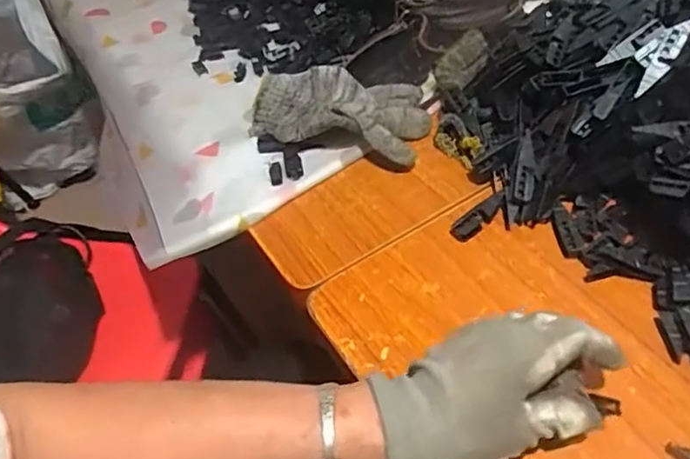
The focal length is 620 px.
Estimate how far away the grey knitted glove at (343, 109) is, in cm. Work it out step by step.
Edge pixels: (256, 95), (430, 131)
True span ≈ 18.3 cm
Span in the image = sqrt((430 - 256)^2 + (131 - 95)^2) = 178 px
Distance = focal length * true span / span in the image = 620 * 18.3 / 178 = 63.7 cm
